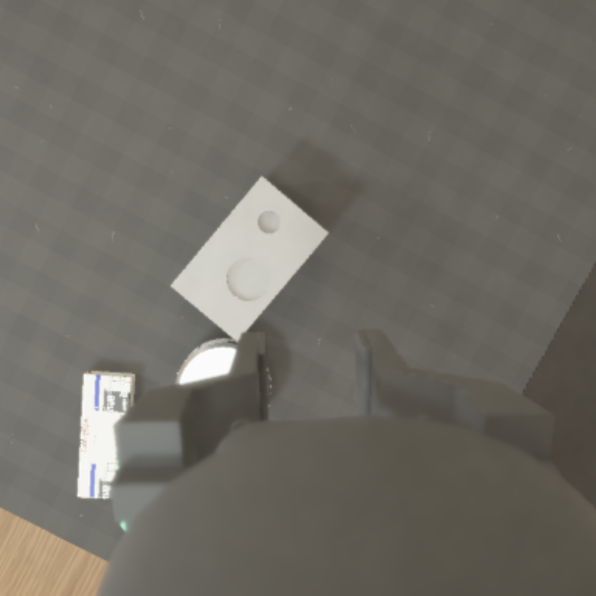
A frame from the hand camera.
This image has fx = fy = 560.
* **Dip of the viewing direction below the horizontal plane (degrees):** 84
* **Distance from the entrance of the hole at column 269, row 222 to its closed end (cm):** 0.6
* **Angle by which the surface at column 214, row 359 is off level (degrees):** 0
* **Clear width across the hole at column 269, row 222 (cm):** 1.9
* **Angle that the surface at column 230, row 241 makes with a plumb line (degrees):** 90
